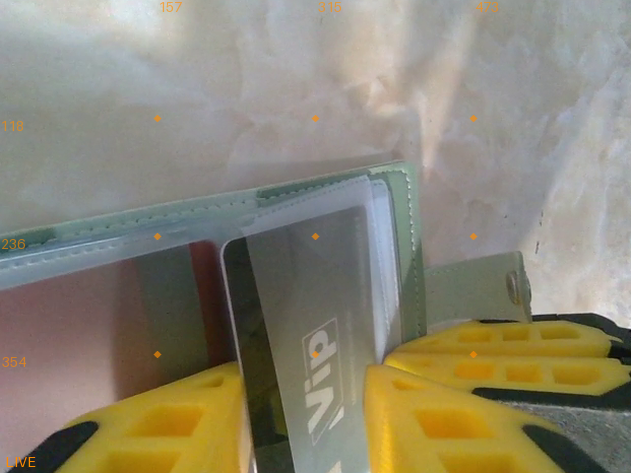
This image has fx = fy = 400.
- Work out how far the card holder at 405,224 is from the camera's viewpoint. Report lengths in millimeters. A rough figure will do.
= 129
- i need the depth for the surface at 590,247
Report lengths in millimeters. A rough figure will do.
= 232
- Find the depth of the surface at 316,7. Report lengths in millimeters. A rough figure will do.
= 110
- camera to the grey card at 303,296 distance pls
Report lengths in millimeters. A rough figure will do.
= 97
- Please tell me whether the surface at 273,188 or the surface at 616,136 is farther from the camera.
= surface at 616,136
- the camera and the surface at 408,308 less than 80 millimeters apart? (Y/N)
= N
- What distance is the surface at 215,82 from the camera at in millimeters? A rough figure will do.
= 95
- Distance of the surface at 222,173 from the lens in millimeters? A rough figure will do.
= 98
